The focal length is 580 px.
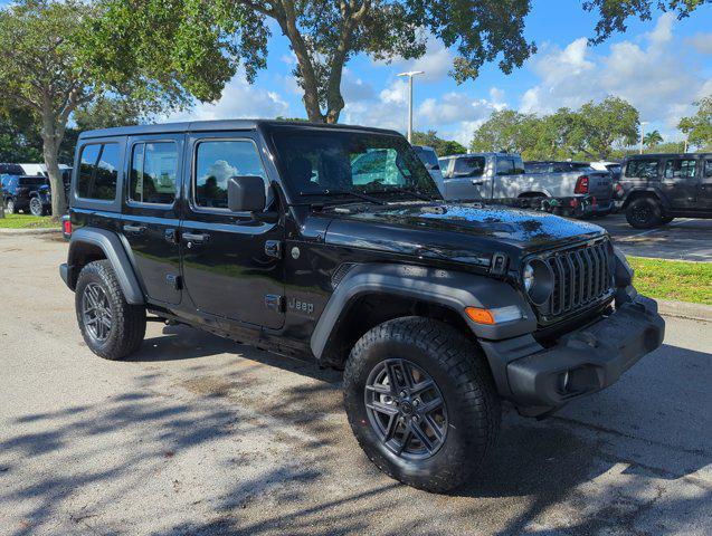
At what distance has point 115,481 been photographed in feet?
10.0

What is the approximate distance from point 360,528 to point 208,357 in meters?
2.77

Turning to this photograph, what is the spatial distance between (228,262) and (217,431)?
106 cm

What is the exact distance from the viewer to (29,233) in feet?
51.3

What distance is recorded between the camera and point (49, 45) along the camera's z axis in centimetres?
1639

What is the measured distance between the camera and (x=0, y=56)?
16.0m

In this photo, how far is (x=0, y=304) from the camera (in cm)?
715

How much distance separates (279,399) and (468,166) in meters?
11.8

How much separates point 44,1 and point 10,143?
36623mm

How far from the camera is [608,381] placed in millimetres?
2809

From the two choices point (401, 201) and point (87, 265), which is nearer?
point (401, 201)

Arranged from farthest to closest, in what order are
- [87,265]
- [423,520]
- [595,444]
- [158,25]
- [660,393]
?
[158,25] → [87,265] → [660,393] → [595,444] → [423,520]

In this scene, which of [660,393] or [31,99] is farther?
[31,99]

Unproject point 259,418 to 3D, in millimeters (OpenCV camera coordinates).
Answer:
(-628, 982, 3814)

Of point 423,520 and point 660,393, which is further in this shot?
point 660,393

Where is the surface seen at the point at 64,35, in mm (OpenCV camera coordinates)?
(-7781, -6216, 15570)

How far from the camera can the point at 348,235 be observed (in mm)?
3188

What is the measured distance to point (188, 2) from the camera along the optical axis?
9.84 meters

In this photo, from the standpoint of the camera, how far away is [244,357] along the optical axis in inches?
198

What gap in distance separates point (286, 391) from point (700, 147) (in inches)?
2850

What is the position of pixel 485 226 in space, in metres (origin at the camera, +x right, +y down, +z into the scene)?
(0.69, -0.22, 3.12)

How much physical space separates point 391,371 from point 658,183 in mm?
13740

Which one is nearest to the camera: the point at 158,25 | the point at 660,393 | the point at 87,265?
the point at 660,393
